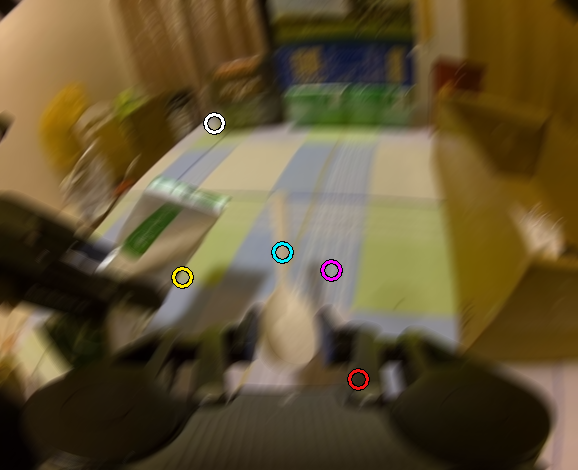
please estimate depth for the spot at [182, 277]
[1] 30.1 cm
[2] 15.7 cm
[1] 30.1 cm
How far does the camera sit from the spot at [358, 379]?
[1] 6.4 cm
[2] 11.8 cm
[1] 6.4 cm
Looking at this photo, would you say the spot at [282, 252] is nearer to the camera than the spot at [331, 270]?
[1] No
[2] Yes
[2] Yes
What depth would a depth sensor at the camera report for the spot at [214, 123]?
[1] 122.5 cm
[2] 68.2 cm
[2] 68.2 cm
